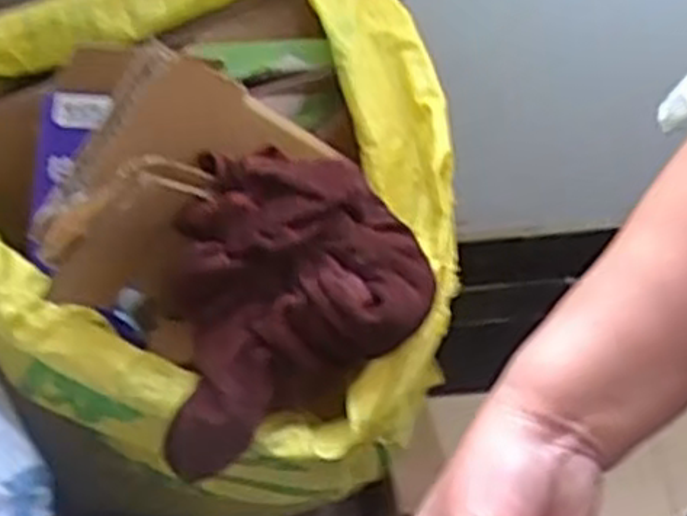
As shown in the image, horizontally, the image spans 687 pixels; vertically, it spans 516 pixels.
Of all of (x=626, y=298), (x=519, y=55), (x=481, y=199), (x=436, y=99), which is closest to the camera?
(x=626, y=298)

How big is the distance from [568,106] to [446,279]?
71.8cm

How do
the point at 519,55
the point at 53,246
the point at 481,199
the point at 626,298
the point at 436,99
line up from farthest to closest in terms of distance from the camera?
1. the point at 481,199
2. the point at 519,55
3. the point at 436,99
4. the point at 53,246
5. the point at 626,298

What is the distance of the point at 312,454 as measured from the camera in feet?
1.795

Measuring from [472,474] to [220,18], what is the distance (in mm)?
408

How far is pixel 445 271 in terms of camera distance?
61.3 centimetres

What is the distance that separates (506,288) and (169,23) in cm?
88.8

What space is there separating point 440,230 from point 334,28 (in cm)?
15.6

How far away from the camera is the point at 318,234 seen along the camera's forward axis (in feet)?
1.803

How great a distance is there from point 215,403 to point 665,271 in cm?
25.0

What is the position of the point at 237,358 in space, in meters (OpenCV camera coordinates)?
(-0.058, 0.055, 0.541)

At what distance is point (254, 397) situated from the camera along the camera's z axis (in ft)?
1.792

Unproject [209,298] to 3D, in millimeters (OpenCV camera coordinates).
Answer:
(-75, 23, 548)

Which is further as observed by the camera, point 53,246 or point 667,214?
point 53,246

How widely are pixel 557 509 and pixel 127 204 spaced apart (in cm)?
27.0

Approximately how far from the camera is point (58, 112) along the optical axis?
2.069 ft

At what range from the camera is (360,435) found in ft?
1.800

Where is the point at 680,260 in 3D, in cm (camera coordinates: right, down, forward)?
(14.1, 0.1, 42.0)

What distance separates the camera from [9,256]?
2.007 ft

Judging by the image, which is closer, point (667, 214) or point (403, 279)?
point (667, 214)

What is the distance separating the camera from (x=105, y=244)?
544 mm

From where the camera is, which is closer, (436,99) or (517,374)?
(517,374)

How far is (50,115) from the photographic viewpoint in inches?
24.81
